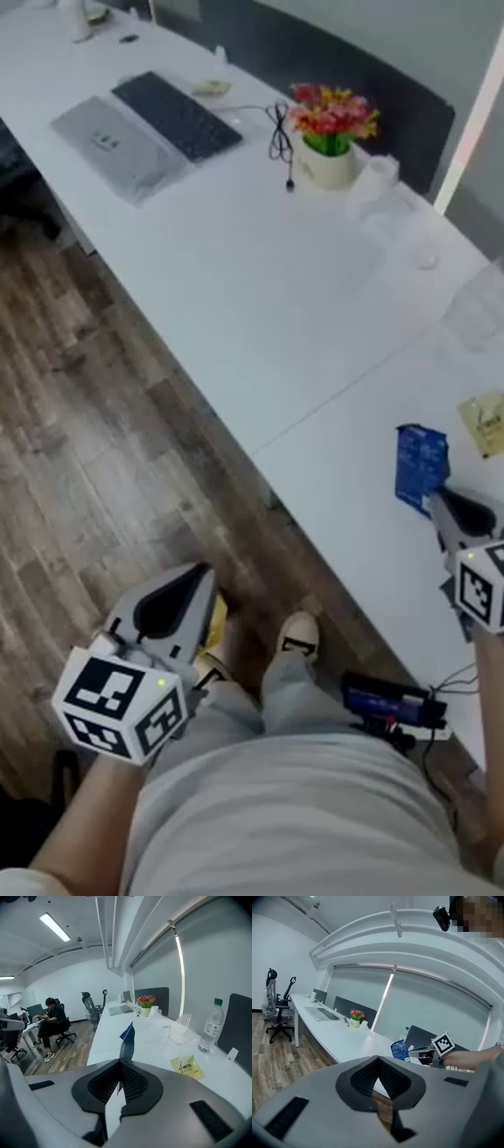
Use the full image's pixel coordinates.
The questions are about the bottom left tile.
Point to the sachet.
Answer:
[188, 1066]

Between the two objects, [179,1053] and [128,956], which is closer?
[179,1053]

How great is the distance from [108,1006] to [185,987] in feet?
4.081

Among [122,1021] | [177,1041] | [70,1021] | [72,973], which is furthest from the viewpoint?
[70,1021]

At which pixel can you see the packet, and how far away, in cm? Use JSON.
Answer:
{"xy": [127, 1041], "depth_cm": 12.4}

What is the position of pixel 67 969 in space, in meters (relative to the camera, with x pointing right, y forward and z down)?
(-2.378, 2.201, -2.248)

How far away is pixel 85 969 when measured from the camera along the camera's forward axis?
239.3 centimetres

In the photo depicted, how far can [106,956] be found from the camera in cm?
158.1

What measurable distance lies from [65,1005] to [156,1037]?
3.724 meters

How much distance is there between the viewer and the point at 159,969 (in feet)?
3.035

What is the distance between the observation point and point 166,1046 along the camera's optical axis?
0.308 meters

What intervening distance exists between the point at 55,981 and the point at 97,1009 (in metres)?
2.583

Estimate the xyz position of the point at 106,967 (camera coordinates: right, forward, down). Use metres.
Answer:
(-0.693, 2.450, -2.124)

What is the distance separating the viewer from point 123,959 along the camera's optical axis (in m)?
1.845

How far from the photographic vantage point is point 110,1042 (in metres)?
0.374

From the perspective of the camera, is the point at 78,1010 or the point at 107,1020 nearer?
the point at 107,1020

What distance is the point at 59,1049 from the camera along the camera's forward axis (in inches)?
53.77

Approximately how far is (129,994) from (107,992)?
1.643 metres

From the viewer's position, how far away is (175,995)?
0.775 meters
